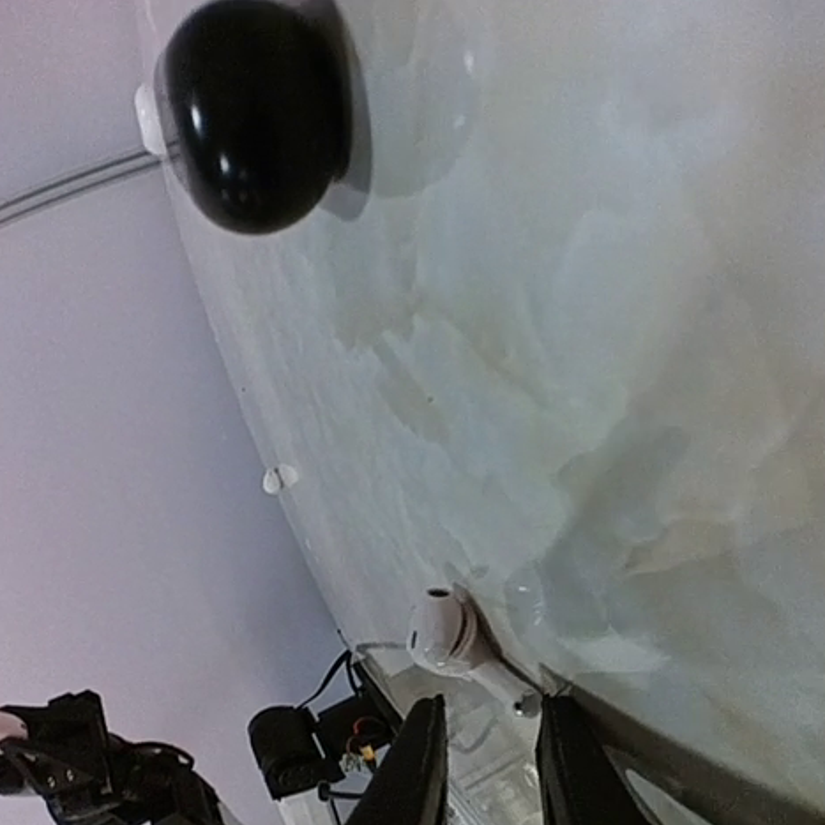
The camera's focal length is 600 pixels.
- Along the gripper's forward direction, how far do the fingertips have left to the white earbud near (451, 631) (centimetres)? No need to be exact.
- Around 2 centimetres.
